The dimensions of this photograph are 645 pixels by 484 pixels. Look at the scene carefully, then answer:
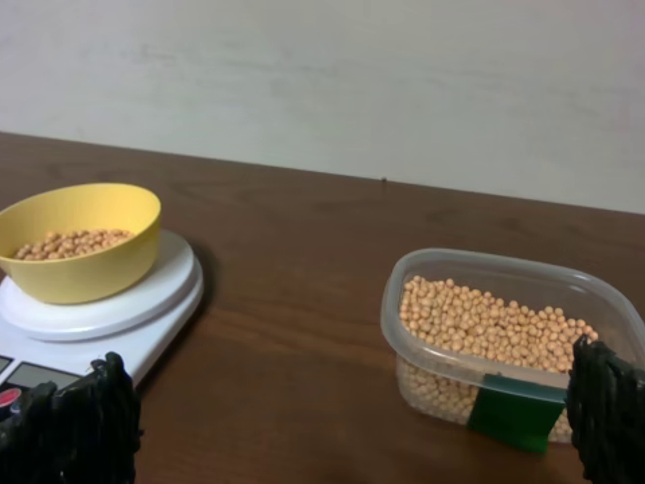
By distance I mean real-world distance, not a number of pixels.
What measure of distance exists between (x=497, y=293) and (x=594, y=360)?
25.1cm

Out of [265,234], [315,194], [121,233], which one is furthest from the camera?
[315,194]

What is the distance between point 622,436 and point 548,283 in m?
0.266

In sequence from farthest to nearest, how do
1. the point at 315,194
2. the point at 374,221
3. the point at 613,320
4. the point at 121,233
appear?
the point at 315,194 → the point at 374,221 → the point at 121,233 → the point at 613,320

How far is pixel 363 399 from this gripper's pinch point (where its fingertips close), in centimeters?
21.5

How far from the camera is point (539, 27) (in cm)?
47.9

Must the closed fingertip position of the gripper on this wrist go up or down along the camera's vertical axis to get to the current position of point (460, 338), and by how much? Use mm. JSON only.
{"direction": "down", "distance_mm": 24}

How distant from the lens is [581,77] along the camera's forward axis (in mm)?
493

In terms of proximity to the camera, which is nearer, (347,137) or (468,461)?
(468,461)

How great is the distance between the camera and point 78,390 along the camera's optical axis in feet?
0.270

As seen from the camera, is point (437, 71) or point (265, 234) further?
point (437, 71)

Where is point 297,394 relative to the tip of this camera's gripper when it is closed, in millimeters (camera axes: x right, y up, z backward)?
(-21, -70, -204)

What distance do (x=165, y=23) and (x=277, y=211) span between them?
0.985 feet

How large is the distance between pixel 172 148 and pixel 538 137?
20.43 inches

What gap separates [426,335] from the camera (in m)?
0.258

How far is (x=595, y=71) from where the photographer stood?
48.7 centimetres

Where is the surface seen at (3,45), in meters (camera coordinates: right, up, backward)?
(-0.469, 0.290, -0.655)

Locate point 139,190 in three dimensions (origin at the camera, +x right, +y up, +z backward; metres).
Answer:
(-0.150, 0.043, -0.364)

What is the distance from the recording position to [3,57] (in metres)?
0.665

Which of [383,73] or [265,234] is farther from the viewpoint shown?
[383,73]

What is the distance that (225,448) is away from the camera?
0.264 m

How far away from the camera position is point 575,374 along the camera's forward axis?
8.7 centimetres

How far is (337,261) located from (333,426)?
19.0 centimetres

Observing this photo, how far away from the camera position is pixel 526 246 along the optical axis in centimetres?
47.3

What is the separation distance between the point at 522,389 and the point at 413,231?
28.2 centimetres

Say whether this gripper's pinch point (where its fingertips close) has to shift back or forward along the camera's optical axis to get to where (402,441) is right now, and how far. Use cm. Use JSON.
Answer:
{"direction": "forward", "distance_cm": 17.4}

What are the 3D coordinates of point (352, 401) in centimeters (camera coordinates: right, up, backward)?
(2.1, -10.8, -29.5)
